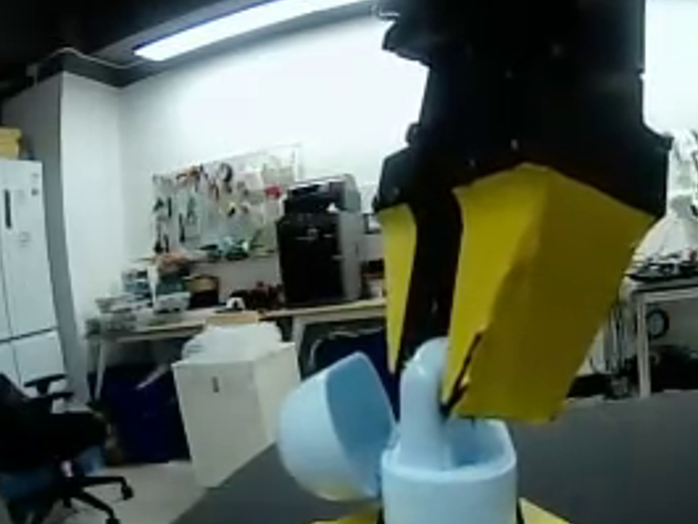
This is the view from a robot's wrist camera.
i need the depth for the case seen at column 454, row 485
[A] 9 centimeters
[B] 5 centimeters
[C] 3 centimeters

A

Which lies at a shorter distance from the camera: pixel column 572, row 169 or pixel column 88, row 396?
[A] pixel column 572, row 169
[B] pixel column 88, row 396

A

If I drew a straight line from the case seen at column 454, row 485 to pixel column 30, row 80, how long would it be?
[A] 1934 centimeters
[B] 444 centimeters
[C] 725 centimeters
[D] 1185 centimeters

B

